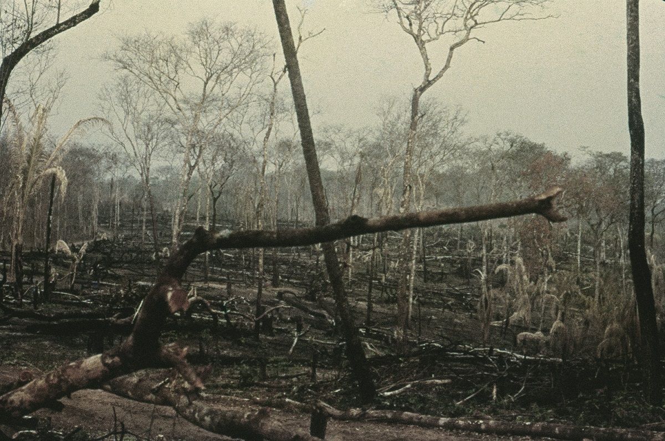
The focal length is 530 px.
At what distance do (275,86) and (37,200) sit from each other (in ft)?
62.4

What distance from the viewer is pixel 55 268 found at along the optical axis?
59.7 ft

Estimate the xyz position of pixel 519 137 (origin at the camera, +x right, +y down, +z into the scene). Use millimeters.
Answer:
(12794, -5667, 36312)

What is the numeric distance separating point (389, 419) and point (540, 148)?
33.7 metres

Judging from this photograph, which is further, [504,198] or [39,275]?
[504,198]

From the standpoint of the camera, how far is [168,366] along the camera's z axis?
304 centimetres

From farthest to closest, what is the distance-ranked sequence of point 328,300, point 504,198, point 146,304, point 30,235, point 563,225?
point 504,198 > point 563,225 > point 30,235 > point 328,300 > point 146,304

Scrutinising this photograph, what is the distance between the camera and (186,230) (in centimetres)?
3962

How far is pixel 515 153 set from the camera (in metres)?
35.5

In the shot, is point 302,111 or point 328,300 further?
point 328,300

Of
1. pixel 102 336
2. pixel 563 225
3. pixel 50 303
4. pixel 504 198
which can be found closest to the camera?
pixel 102 336

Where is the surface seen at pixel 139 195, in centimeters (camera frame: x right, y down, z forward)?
(-2220, -291, 6119)

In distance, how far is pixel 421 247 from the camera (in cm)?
2939

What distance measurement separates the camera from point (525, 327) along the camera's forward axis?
1738 centimetres

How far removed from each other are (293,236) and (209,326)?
27.2 ft

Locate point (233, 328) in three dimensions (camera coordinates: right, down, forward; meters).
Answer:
(-1.85, 2.02, 9.89)

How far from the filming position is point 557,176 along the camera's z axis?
28.5 meters

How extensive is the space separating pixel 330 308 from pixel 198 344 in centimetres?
391

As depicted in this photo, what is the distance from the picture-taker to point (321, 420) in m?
3.79

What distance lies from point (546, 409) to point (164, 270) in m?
5.71

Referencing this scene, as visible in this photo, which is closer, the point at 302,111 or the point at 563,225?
the point at 302,111

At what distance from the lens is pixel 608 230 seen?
1522 inches

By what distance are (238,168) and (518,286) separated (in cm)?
2692
